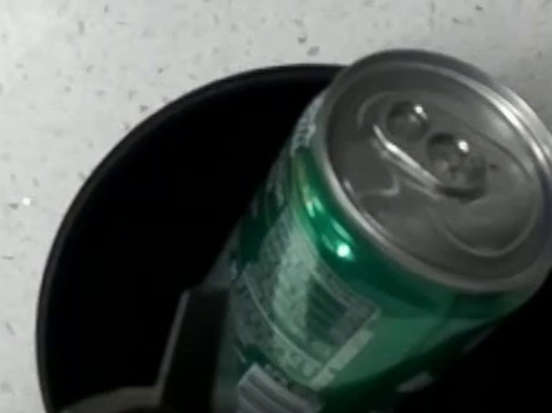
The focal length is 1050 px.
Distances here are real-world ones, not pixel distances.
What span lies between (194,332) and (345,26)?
17.0 centimetres

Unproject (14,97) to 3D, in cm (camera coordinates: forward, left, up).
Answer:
(29.2, 7.2, 3.0)

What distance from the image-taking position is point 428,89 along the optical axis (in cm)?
18.5

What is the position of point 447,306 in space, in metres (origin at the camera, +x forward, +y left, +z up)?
(0.175, -0.029, -0.017)

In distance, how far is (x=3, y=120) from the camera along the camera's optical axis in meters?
0.292

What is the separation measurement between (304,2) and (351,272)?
0.136 metres

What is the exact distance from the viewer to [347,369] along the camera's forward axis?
191mm

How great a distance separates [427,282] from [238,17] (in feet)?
0.466

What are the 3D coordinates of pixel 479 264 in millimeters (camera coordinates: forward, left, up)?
(175, -34, -10)

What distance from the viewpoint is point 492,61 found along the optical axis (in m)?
0.295

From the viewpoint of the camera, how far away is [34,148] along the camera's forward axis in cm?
29.3

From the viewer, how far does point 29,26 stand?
0.292m

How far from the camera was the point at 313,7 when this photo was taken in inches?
11.53

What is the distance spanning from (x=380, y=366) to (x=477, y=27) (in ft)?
0.449

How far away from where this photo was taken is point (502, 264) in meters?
0.176

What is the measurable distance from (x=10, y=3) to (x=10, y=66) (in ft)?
0.056

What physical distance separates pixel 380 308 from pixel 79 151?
14.0 centimetres

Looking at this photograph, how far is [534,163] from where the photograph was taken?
185 millimetres
